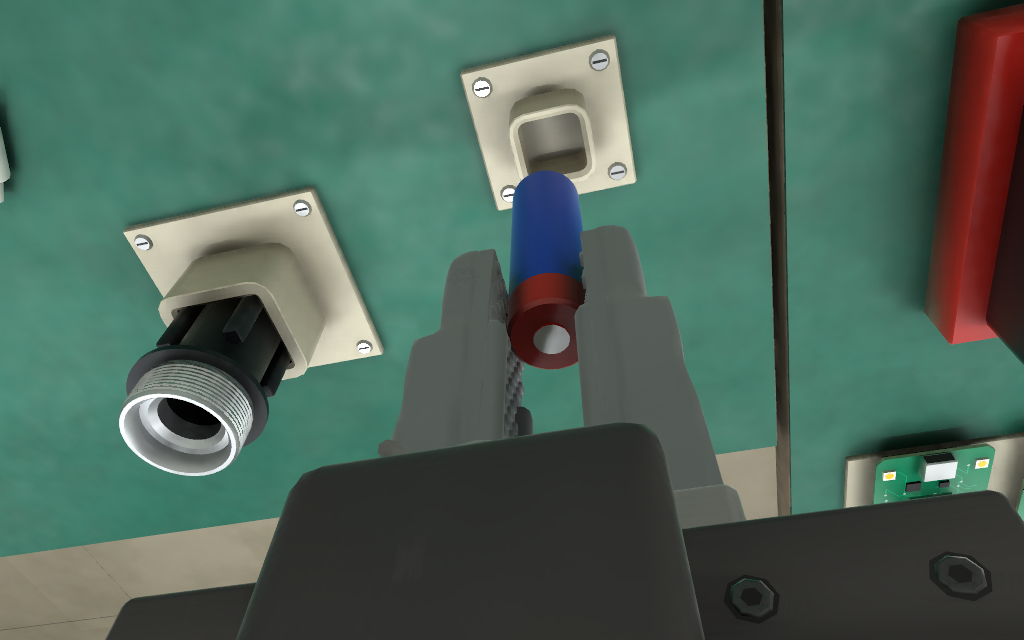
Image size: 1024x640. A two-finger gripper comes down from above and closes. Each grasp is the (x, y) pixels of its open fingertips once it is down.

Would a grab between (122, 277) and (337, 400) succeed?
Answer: Yes

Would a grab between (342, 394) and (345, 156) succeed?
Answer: No

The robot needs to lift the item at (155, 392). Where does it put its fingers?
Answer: [[118, 321], [308, 411]]

